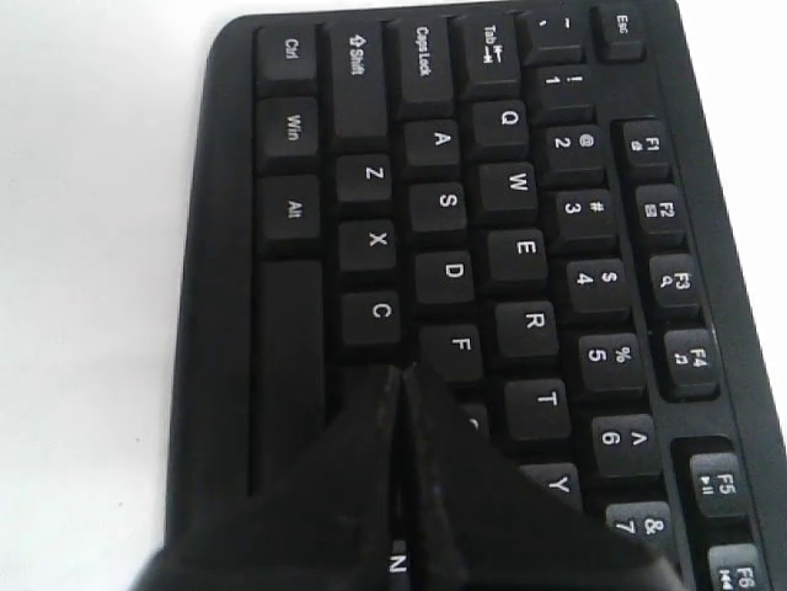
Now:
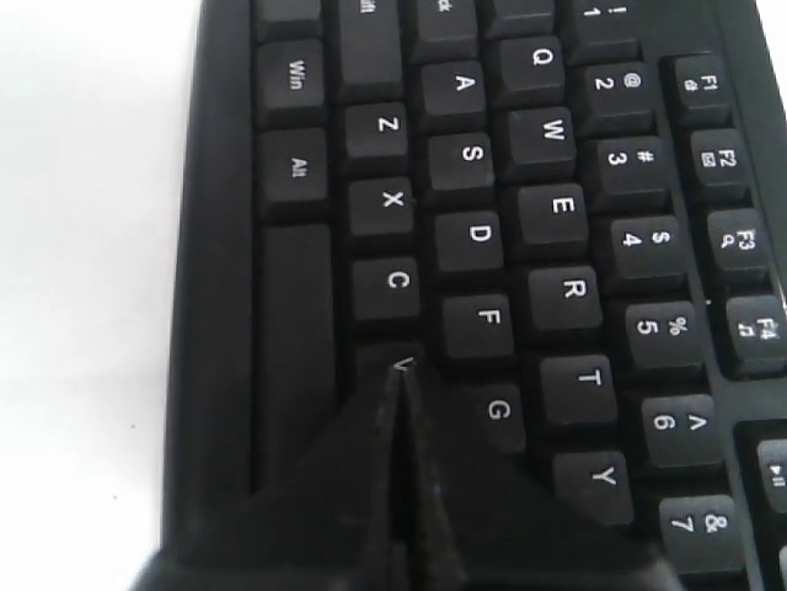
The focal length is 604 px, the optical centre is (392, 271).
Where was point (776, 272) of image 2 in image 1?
[708, 309]
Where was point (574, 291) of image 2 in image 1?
[535, 322]
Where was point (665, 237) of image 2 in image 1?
[613, 277]
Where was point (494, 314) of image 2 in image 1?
[466, 342]
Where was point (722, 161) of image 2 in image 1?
[662, 212]
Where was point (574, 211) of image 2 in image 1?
[536, 252]
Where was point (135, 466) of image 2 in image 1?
[139, 477]
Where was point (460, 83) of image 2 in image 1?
[438, 138]
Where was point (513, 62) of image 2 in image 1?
[484, 121]
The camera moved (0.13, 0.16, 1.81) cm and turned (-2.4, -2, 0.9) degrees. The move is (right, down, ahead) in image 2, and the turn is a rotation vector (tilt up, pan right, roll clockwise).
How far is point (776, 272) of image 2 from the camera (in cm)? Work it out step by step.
Match in image 1: (708, 309)
Lens distortion: small
Without the rotation = (708, 309) rotated by (2.4, 2, -0.9) degrees = (735, 279)
Disparity in x = 735 - 776 = -41 px
Pixels from centre = 735 - 392 = 343 px
Depth = (focal length * move right - pixels from centre * move ahead) / disparity = (604 * 0.13 - 343 * 1.81) / (-41) = (78.52 - 620.83) / (-41) = -542.31 / (-41) = 13.2 cm
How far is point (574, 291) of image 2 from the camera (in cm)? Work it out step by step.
Match in image 1: (535, 322)
Lens distortion: small
Without the rotation = (535, 322) rotated by (2.4, 2, -0.9) degrees = (558, 295)
Disparity in x = 558 - 574 = -16 px
Pixels from centre = 558 - 392 = 166 px
Depth = (focal length * move right - pixels from centre * move ahead) / disparity = (604 * 0.13 - 166 * 1.81) / (-16) = (78.52 - 300.46) / (-16) = -221.94 / (-16) = 13.9 cm
